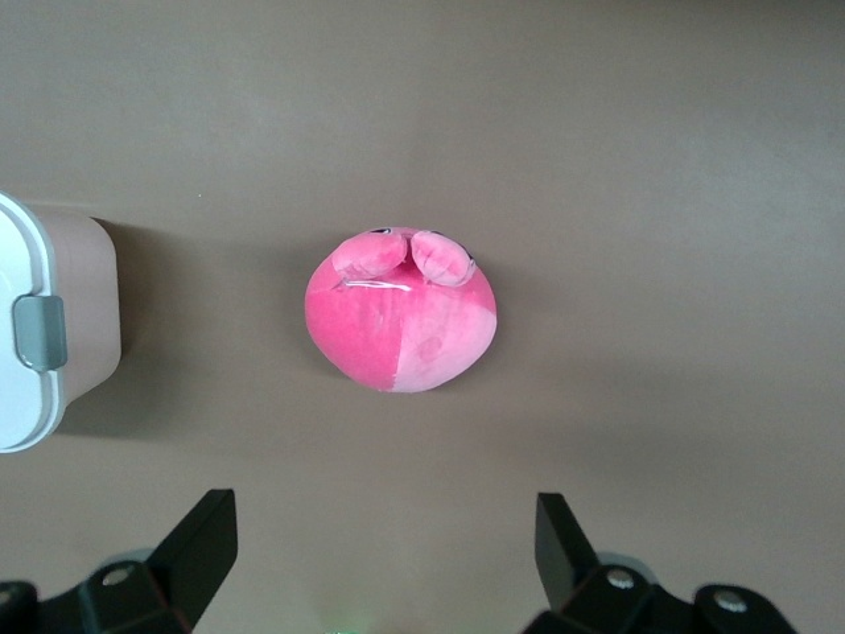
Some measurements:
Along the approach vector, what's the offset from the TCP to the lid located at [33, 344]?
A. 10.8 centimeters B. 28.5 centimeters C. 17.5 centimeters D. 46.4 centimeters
B
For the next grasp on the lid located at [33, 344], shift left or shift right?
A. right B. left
B
